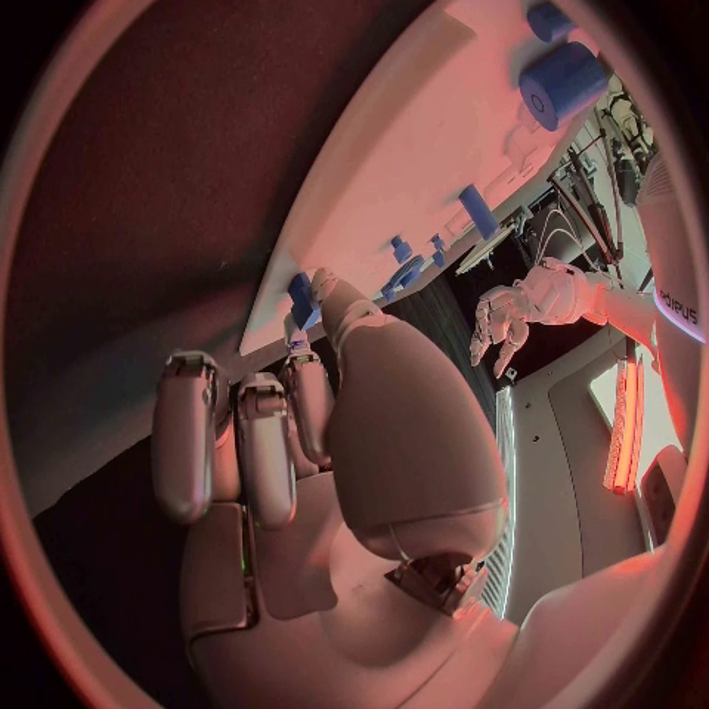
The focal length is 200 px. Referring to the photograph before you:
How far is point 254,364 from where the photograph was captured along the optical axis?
23.2cm

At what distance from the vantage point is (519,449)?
4.744 feet

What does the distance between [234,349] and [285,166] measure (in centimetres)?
13.8

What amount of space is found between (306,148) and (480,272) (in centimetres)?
282.1

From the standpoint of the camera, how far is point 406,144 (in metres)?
0.058

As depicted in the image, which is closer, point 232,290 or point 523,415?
point 232,290

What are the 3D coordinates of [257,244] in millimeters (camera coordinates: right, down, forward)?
(-46, -45, 89)

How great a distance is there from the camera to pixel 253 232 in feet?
0.264

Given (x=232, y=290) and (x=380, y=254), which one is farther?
(x=380, y=254)

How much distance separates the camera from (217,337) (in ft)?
0.421

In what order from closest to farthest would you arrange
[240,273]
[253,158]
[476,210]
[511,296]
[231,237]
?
[253,158]
[231,237]
[240,273]
[476,210]
[511,296]

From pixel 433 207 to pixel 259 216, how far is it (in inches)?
4.67

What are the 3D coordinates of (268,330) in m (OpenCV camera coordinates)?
(-0.072, -0.017, 0.167)

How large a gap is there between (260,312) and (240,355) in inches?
2.75

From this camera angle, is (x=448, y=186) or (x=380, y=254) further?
(x=380, y=254)

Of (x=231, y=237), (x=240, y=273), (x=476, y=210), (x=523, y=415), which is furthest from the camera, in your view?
(x=523, y=415)

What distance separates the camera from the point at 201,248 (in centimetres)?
6.6

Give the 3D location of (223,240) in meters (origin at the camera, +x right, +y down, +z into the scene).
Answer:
(-0.055, -0.040, 0.072)

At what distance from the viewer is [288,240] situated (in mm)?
90

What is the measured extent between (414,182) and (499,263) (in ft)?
9.206

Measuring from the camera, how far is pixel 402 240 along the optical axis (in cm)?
14.4

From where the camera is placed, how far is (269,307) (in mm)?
137

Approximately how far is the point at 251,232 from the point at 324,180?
0.039 m
